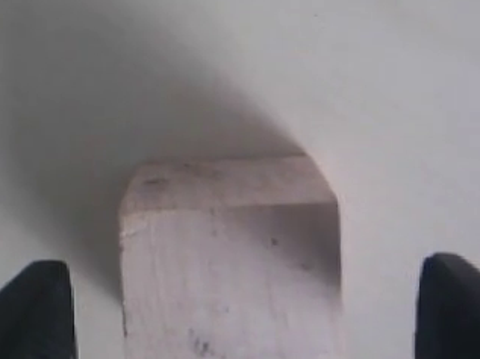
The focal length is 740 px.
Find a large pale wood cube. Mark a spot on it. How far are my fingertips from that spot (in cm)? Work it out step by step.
Where the fingertips would meet: pixel (246, 315), depth ≈ 12.0 cm
Large pale wood cube: pixel (230, 241), depth ≈ 12.7 cm
Ahead = object depth - fingertip depth = 12.7 - 12.0 = 0.7 cm
Right of the fingertips ≈ -0.3 cm
Down from the fingertips ≈ -1.1 cm
Straight-line distance = sqrt(ahead^2 + right^2 + down^2) = sqrt(0.7^2 + (-0.3)^2 + (-1.1)^2) = 1.3 cm
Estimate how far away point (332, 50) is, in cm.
16.4
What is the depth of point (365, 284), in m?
0.173
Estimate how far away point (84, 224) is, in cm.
16.8
